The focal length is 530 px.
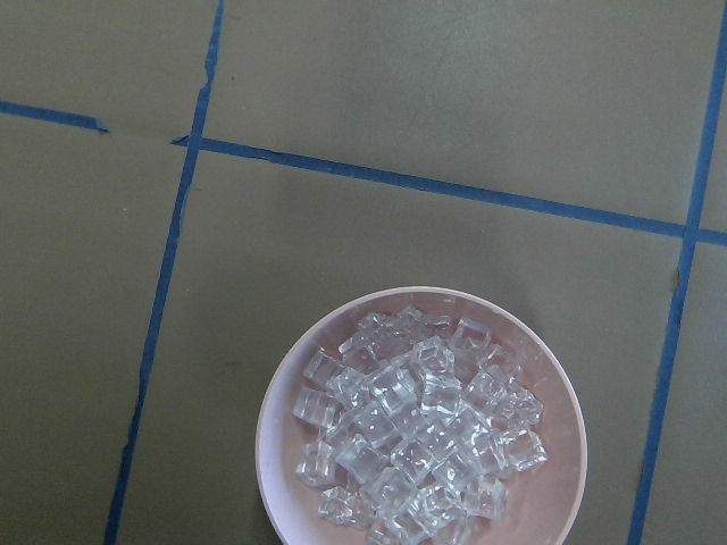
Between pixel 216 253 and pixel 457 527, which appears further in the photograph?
pixel 216 253

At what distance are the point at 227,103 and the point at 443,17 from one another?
190mm

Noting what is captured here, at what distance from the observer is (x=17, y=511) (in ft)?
1.407

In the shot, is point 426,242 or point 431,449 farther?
point 426,242

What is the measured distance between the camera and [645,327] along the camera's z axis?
1.343 feet

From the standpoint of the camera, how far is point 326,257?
424 millimetres

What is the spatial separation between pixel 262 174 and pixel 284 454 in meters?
0.218

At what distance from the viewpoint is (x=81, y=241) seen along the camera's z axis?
1.427 ft

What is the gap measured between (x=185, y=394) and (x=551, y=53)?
0.403m

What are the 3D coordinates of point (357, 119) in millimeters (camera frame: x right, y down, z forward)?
(-6, -123, 427)

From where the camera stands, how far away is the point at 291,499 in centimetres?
35.5

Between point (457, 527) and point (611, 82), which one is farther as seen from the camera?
point (611, 82)

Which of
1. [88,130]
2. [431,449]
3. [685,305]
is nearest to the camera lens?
[431,449]

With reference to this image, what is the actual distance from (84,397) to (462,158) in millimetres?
365

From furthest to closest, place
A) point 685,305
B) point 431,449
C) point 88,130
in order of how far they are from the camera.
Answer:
1. point 88,130
2. point 685,305
3. point 431,449

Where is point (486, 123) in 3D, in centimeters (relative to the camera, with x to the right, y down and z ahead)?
(9.8, -11.9, 42.2)

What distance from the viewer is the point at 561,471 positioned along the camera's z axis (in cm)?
33.6

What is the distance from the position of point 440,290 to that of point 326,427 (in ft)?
0.444

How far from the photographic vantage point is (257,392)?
0.422m

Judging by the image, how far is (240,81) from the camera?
433 millimetres

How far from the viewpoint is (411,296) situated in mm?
341

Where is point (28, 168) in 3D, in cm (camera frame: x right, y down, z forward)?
(-28.2, -8.6, 43.9)

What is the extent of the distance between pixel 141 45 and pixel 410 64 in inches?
8.86
